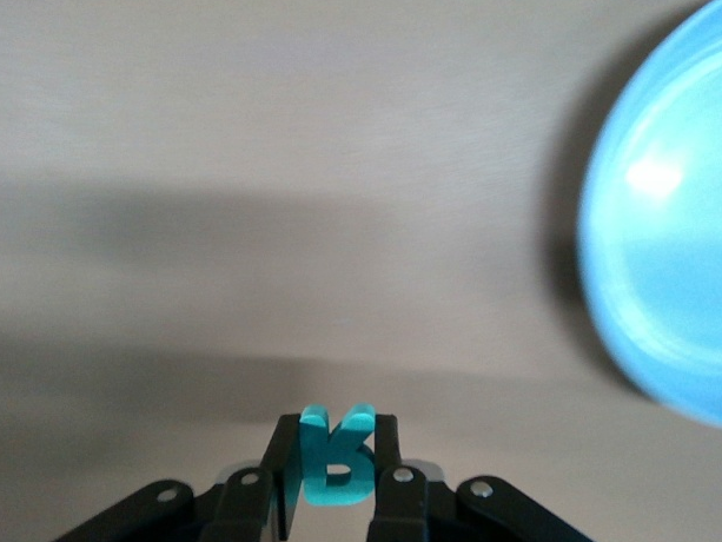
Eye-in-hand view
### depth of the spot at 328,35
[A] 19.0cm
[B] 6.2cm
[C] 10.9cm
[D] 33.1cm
A

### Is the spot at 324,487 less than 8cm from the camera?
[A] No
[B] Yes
A

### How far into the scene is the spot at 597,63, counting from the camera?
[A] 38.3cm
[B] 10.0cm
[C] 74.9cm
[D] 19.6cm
D

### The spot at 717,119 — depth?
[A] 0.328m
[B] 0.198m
B

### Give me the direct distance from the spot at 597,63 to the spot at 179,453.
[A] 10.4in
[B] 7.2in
A

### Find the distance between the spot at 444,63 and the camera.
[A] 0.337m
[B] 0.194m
B

